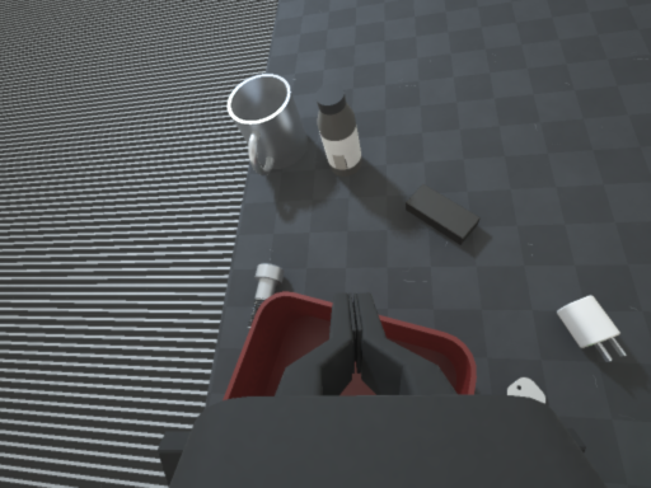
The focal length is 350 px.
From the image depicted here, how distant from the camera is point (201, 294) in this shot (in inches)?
48.44

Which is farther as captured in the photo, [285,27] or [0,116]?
[0,116]

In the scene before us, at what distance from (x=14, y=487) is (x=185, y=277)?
2.599 ft

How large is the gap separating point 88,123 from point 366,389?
1.998 m

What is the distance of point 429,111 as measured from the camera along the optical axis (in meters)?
0.470

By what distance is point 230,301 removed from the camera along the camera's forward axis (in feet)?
1.354

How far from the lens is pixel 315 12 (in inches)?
23.85

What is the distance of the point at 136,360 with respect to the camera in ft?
3.859

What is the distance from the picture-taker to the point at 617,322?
0.327 m

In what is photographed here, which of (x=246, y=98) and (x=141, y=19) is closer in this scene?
(x=246, y=98)

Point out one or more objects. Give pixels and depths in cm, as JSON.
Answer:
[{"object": "mug", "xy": [274, 131], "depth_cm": 41.9}, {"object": "bolt", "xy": [266, 285], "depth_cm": 38.5}, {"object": "block", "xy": [441, 214], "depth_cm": 38.5}, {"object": "plug", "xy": [590, 325], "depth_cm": 30.0}, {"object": "bottle", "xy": [338, 130], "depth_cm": 38.0}]

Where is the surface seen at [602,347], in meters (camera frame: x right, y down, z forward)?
(0.234, 0.088, 0.299)

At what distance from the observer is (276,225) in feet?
1.455

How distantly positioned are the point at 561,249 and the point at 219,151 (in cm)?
138.4

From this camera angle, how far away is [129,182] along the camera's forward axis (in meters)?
1.525

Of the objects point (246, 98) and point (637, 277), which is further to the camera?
point (246, 98)

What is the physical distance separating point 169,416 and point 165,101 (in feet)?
4.587

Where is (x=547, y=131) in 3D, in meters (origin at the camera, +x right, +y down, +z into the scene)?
(0.266, -0.135, 0.423)
